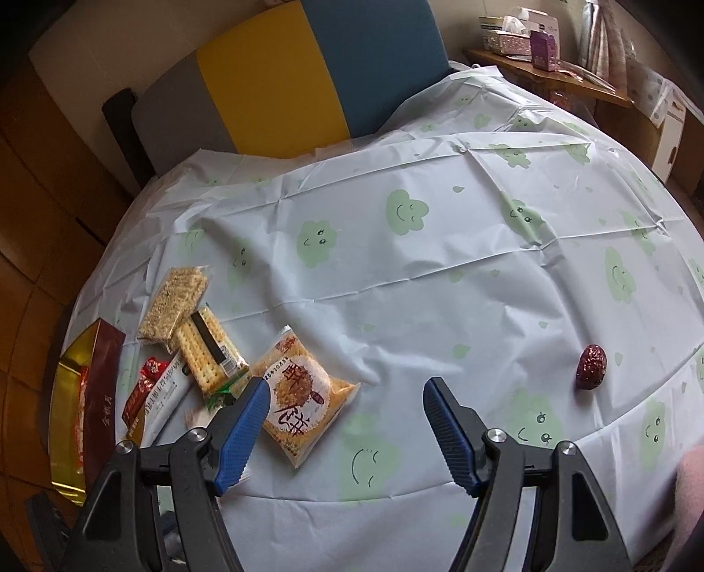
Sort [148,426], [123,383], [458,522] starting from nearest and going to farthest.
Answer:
[458,522] < [148,426] < [123,383]

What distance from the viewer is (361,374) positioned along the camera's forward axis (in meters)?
0.192

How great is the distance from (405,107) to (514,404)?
2.574 ft

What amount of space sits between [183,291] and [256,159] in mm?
648

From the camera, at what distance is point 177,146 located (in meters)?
0.698

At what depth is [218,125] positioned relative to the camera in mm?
666

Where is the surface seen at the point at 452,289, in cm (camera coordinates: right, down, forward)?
(8.6, -1.4, 20.4)

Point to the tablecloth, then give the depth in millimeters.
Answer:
(440, 273), 215 millimeters

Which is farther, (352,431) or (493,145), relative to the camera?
(493,145)

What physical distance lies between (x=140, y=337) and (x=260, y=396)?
27.0 cm

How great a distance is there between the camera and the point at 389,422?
170mm

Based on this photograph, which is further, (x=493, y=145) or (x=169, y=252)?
(x=169, y=252)

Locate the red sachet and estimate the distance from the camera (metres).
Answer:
(145, 387), 0.223 metres

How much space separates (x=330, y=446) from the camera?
0.171m

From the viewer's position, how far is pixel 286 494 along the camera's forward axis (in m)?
0.159

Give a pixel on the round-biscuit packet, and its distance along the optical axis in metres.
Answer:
[299,396], 0.174 metres

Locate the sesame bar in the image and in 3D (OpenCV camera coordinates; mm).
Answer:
(174, 303), at (-192, -5, 260)

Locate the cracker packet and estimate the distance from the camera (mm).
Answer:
(211, 352), 217 mm

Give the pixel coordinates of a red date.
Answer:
(591, 373)

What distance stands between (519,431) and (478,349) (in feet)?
0.220

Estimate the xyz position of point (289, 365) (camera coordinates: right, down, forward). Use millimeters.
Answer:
(-41, 42, 189)

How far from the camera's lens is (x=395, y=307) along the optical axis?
0.212 m

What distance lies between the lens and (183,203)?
18.76 inches
